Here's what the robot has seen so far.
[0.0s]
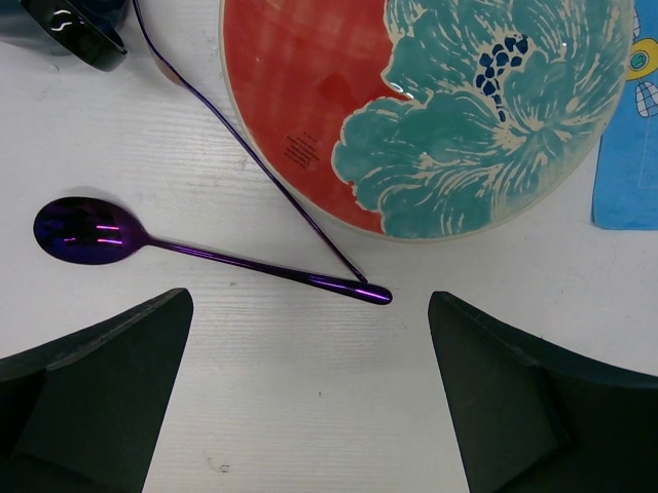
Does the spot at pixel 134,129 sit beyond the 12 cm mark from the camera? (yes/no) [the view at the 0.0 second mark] Yes
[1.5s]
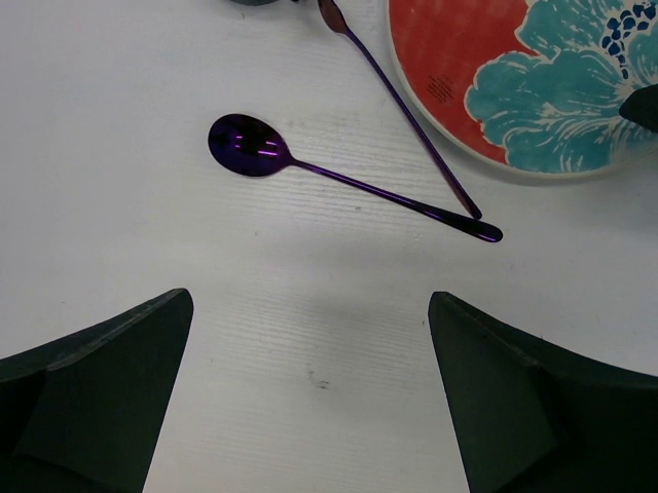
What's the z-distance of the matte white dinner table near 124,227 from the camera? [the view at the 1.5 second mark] 29.5 cm, roughly.
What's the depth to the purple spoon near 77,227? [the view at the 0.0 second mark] It's about 21.5 cm away.
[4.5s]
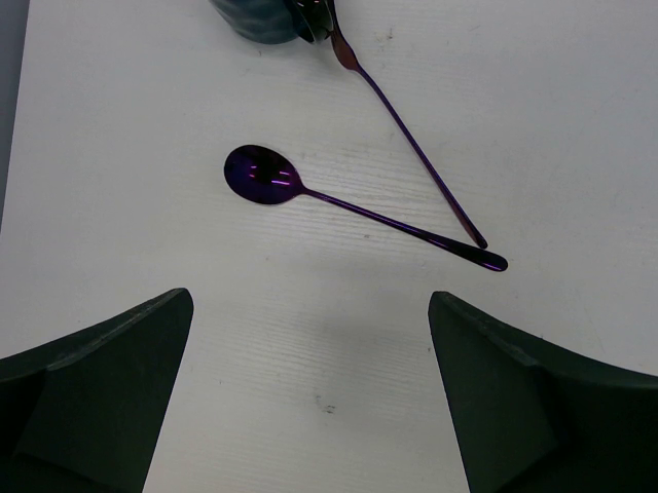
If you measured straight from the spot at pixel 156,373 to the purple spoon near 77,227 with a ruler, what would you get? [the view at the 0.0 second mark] It comes to 13.6 cm.
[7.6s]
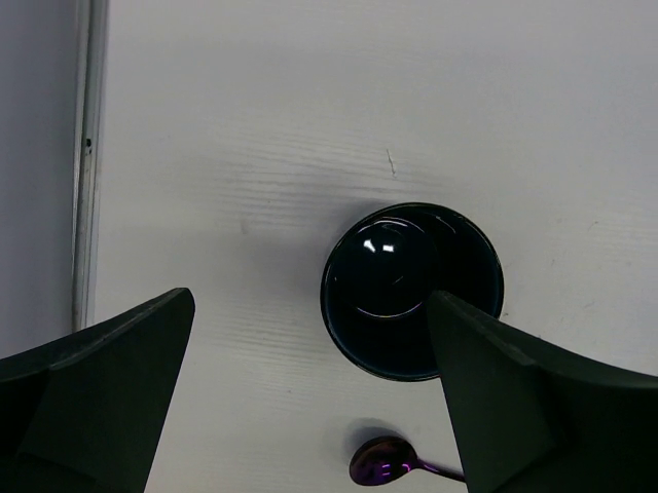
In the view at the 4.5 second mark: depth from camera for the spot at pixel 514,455 8.3 cm or so.
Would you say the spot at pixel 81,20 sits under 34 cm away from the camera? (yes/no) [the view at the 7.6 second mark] Yes
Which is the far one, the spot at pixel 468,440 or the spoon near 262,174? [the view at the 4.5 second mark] The more distant is the spoon near 262,174.
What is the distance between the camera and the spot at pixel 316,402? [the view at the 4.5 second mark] Roughly 29.5 cm.
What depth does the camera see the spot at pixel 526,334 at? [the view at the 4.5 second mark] Approximately 9.8 cm.
